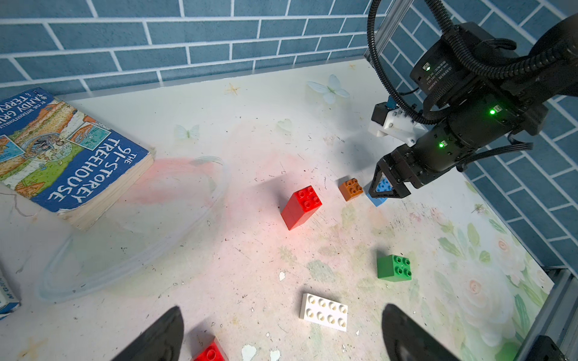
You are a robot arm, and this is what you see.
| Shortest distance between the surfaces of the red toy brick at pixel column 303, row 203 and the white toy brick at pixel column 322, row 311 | 9 cm |
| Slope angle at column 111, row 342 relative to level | 0 deg |
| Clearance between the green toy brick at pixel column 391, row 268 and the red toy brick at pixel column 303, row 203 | 15 cm |
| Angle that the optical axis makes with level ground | 57 deg |
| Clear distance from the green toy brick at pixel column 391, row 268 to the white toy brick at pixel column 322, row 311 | 9 cm |
